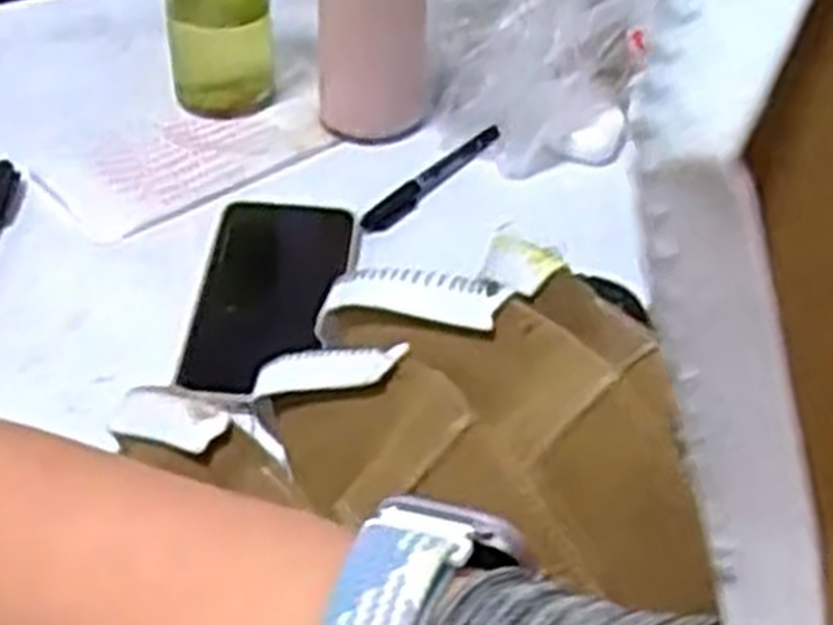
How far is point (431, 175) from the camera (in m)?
0.709
